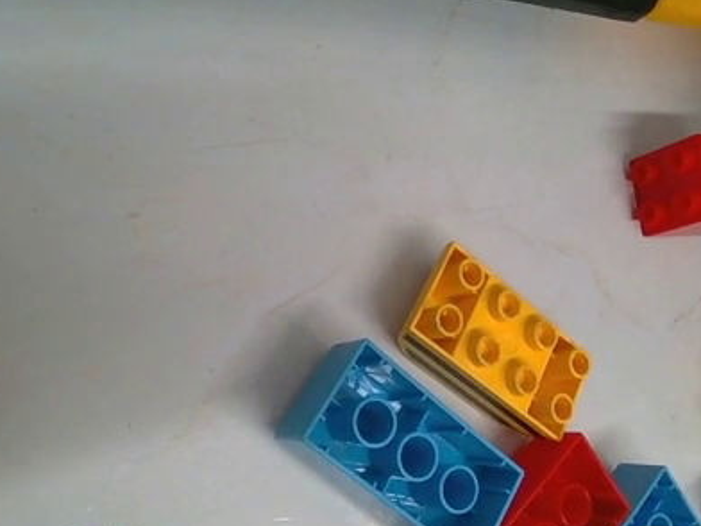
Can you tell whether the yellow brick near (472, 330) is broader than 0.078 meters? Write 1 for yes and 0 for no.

0

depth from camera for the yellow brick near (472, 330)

Approximately 21 centimeters.

